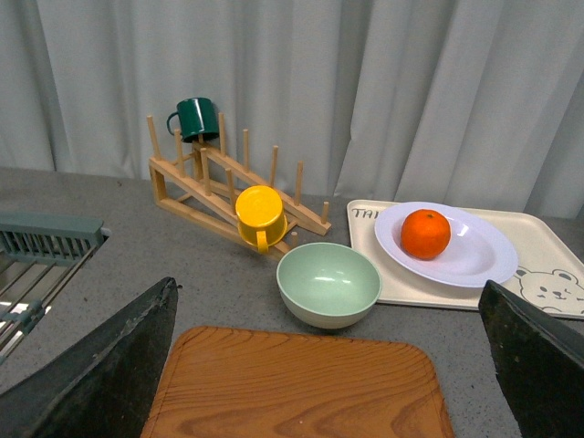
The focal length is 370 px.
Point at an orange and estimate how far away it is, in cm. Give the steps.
Position in the image: (424, 227)
Edges: (425, 209), (425, 259)
Apparent size = 259 - 209 = 50 px
Physical size ≈ 8.0 cm
Distance = focal length · physical size / apparent size = 370 · 8.0 / 50 = 59.2 cm
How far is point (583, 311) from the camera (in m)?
0.525
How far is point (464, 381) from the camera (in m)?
0.413
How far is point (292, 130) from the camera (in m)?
0.691
